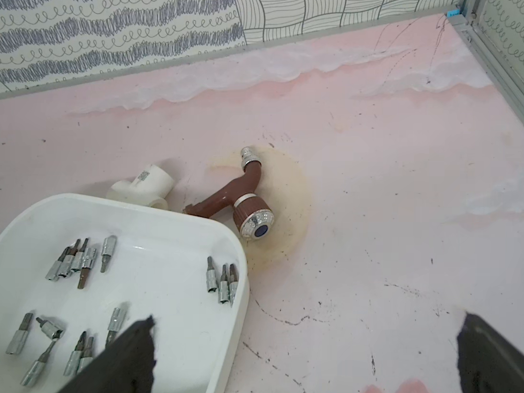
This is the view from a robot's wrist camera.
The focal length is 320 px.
Query: If the brown tap seen at (240, 198) is struck on the side facing toward the white pipe elbow seen at (145, 186), which way does it get knocked from the camera's view, right or left?
Result: Right
Query: Suppose the robot spins its wrist half a turn around the camera's viewing axis. Would the brown tap seen at (240, 198) then appear right or left of the white pipe elbow seen at (145, 186)?
Result: Left
